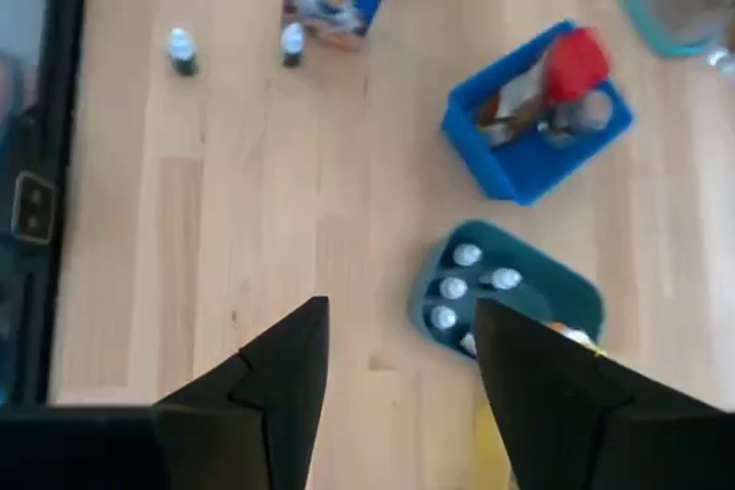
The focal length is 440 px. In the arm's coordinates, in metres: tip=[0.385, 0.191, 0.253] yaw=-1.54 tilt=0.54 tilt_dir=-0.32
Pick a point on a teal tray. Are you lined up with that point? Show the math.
Teal tray: at (553, 297)
Going straight down, the gripper lands at: (313, 311)
Error right in the picture ≈ 0.219 m
Error up in the picture ≈ 0.013 m
Picture right, in the arm's axes = (cos(yaw), sin(yaw)) = (cos(-1.54), sin(-1.54)) = (0.031, -1.000)
Picture up, in the arm's axes = (-sin(yaw), cos(yaw)) = (1.000, 0.031)
Move = error right × picture right + error up × picture up = 0.219 × (0.031, -1.000) + 0.013 × (1.000, 0.031) = (0.020, -0.219) m
Goal = tip + move = (0.385, 0.191) + (0.020, -0.219) = (0.405, -0.028) m
Length of the move = √(0.020² + (-0.219)²) = 0.220 m
Lined up (within 0.02 m)? 0.220 ≥ 0.02, so no
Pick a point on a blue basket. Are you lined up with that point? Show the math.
Blue basket: at (523, 169)
Going straight down, the gripper lands at: (313, 311)
Error right in the picture ≈ 0.202 m
Error up in the picture ≈ 0.137 m
Picture right, in the arm's axes = (cos(yaw), sin(yaw)) = (cos(-1.54), sin(-1.54)) = (0.031, -1.000)
Picture up, in the arm's axes = (-sin(yaw), cos(yaw)) = (1.000, 0.031)
Move = error right × picture right + error up × picture up = 0.202 × (0.031, -1.000) + 0.137 × (1.000, 0.031) = (0.143, -0.198) m
Goal = tip + move = (0.385, 0.191) + (0.143, -0.198) = (0.528, -0.007) m
Length of the move = √(0.143² + (-0.198)²) = 0.244 m
Lined up (within 0.02 m)? 0.244 ≥ 0.02, so no
